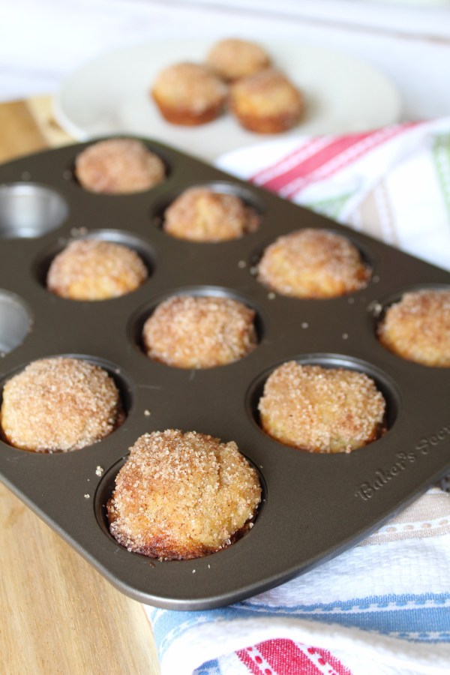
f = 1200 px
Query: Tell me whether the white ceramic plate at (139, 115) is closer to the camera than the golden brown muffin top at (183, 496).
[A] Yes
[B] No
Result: B
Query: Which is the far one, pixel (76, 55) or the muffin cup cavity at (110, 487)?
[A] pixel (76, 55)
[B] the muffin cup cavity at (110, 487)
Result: A
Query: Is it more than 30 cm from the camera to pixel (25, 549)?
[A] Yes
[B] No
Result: A
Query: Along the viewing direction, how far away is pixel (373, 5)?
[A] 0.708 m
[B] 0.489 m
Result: A
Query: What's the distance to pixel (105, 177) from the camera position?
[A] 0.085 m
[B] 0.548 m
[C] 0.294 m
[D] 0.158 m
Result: B
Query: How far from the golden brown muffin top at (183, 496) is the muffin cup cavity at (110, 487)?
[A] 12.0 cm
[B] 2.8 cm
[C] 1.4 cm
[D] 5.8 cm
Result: B
